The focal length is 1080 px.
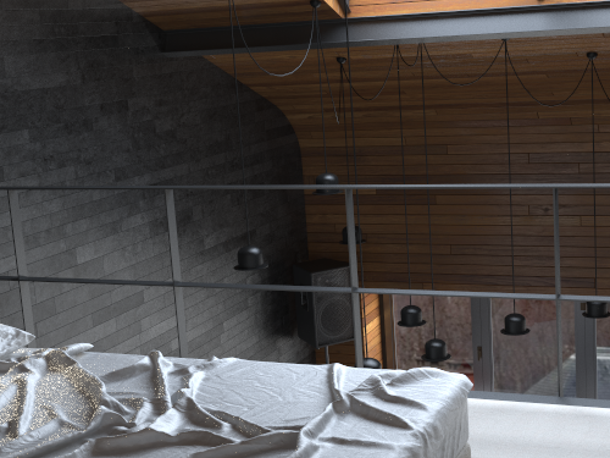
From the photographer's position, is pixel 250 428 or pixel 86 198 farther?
pixel 86 198

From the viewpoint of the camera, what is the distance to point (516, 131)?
9.00m

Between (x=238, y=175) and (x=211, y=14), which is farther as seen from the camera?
(x=238, y=175)

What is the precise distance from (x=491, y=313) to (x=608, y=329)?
1071 mm

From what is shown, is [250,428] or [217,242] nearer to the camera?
[250,428]

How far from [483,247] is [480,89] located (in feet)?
5.14

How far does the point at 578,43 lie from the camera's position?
725 centimetres

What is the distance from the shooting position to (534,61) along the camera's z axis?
303 inches

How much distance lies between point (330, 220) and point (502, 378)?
2.18m

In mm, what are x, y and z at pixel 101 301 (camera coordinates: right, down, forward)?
(-1321, 469, 7097)

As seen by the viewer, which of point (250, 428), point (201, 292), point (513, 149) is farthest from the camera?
point (513, 149)

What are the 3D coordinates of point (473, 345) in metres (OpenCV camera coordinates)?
(1.59, 1.09, 10.10)

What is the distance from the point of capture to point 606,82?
26.2 ft

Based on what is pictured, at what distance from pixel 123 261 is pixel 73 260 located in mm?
553

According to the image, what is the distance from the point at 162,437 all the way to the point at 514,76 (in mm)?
5956

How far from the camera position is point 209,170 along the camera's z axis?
27.5 ft

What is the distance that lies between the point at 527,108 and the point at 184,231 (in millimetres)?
2948

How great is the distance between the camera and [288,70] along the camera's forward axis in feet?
27.6

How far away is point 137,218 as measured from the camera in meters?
7.47

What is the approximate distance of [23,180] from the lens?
20.9 ft

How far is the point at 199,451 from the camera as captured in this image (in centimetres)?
251

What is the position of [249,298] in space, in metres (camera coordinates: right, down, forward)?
(-0.46, 0.58, 9.01)

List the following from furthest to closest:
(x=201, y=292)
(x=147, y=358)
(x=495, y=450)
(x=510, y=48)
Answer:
(x=201, y=292)
(x=510, y=48)
(x=495, y=450)
(x=147, y=358)
